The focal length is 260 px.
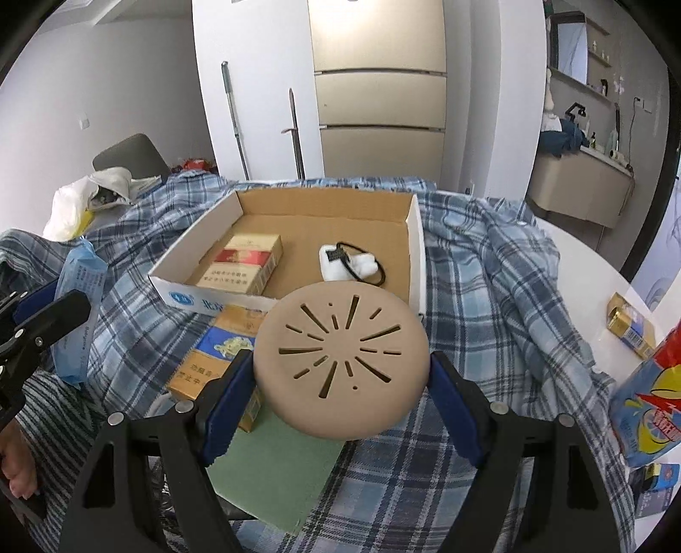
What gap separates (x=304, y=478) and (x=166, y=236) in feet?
1.190

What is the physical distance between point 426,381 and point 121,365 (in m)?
0.235

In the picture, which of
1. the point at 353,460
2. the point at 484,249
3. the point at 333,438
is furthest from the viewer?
the point at 484,249

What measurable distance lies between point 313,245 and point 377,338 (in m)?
0.190

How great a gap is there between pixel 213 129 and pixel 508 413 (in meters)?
1.996

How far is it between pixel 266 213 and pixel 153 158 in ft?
3.049

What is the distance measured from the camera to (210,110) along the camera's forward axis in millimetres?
1370

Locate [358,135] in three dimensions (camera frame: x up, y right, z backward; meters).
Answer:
(0.582, 0.076, -0.973)

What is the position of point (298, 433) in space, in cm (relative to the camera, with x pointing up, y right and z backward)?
(-8.8, -2.3, -12.7)

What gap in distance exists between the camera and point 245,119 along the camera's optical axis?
55.70 inches

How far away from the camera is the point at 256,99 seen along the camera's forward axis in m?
1.317

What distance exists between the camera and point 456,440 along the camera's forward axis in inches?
2.77

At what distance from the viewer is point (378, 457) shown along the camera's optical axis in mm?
129

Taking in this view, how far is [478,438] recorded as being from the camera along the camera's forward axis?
59mm

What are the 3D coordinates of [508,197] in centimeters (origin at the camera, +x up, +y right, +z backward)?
(40.3, 83.7, -107.9)

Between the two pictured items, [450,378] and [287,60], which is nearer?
[450,378]

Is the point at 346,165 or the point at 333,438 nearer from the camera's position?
the point at 333,438

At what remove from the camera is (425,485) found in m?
0.111

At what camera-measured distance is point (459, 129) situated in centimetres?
127.2

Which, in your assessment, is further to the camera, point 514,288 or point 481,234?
point 481,234

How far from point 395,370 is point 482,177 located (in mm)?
1337

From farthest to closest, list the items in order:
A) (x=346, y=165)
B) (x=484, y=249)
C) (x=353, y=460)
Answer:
(x=346, y=165), (x=484, y=249), (x=353, y=460)

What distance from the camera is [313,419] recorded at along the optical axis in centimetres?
8.4
